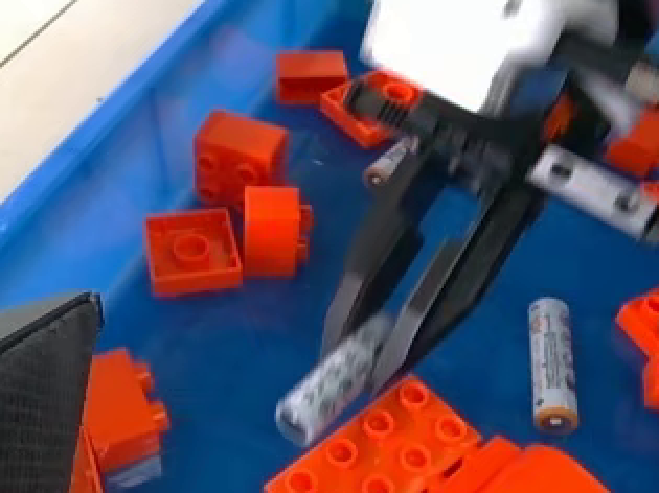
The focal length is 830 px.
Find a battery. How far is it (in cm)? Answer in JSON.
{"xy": [549, 316], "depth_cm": 26.6}
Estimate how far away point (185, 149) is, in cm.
29.8
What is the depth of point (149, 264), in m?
0.269
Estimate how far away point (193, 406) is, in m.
0.250
